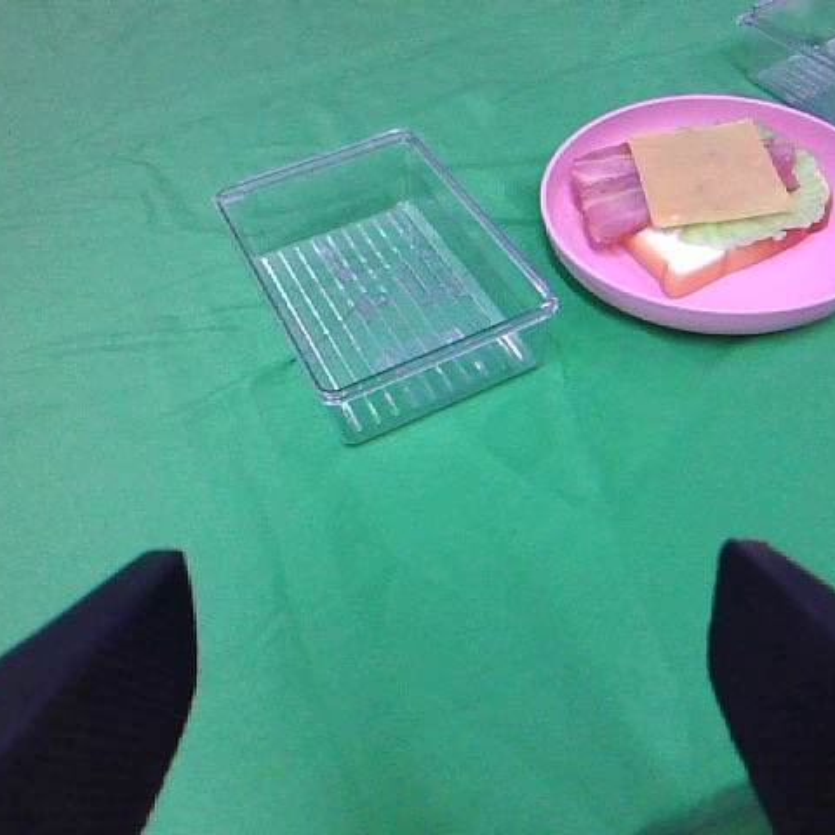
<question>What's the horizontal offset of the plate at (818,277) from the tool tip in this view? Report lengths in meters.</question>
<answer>0.220 meters to the right</answer>
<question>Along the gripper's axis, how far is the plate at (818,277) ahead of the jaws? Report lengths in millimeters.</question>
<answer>approximately 385 millimeters</answer>
